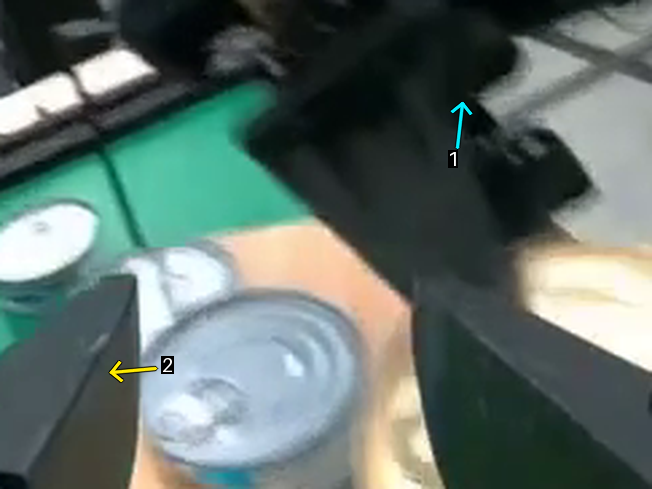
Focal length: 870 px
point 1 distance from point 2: 15.0cm.
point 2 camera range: 8.8cm.
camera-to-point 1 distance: 21.9cm.
